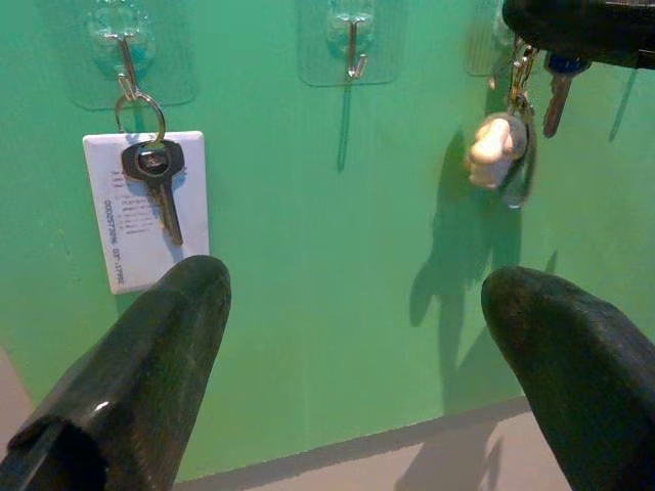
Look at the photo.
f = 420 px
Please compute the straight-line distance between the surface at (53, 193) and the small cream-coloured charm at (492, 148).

21.9 cm.

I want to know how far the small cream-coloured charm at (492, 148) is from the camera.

21.6 cm.

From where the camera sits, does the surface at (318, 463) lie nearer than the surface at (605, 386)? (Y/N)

N.

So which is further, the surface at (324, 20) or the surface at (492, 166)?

The surface at (492, 166).

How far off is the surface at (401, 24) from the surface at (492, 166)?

8.7 cm.

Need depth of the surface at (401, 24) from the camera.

20.5 cm.

